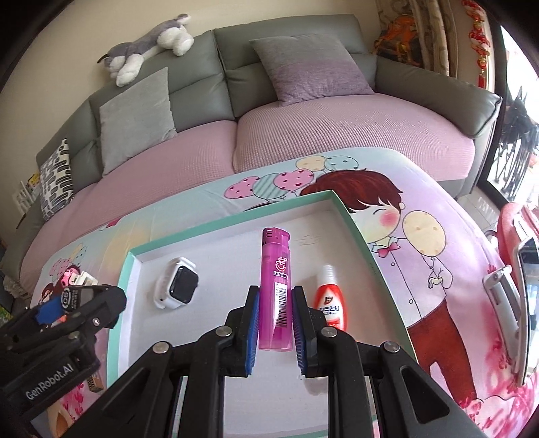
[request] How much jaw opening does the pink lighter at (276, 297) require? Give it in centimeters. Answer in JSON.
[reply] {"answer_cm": 1.7}
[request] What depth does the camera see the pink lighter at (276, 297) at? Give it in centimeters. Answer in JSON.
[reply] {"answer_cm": 11.1}
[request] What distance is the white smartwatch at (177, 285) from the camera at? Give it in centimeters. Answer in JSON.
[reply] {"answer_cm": 19.4}
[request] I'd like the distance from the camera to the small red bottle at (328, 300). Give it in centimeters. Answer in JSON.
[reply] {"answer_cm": 16.3}
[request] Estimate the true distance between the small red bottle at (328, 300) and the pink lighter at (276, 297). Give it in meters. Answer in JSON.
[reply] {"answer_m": 0.071}
